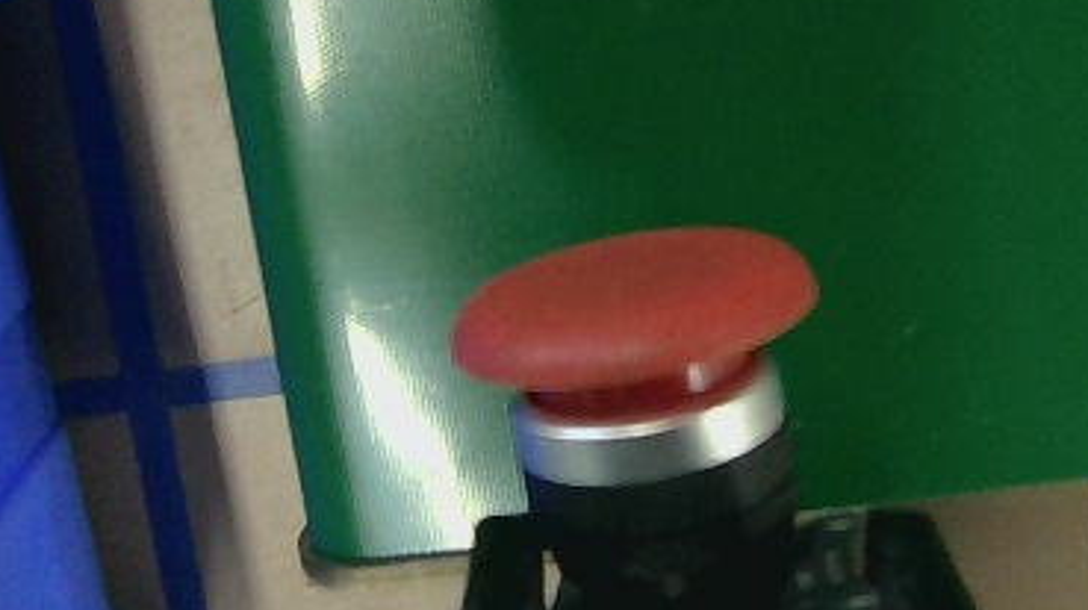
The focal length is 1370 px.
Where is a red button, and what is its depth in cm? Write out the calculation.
Pixel: (658, 305)
Endpoints: (459, 322), (813, 306)
Size in the image = √((813 - 459)² + (322 - 306)²) = 354 px
Physical size ≈ 4.0 cm
Distance from the camera = focal length · physical size / size in the image = 1370 · 4.0 / 354 = 15.5 cm
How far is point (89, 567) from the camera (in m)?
0.30
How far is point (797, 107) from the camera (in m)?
0.22
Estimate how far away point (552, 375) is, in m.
0.15
